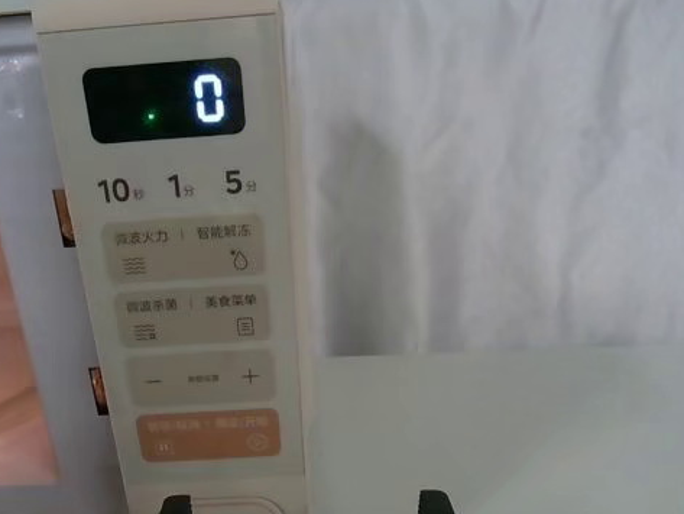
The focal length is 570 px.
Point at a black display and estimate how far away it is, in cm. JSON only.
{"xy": [174, 99], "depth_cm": 18.8}
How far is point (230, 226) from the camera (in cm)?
20.4
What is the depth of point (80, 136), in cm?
19.3
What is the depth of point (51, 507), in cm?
27.8
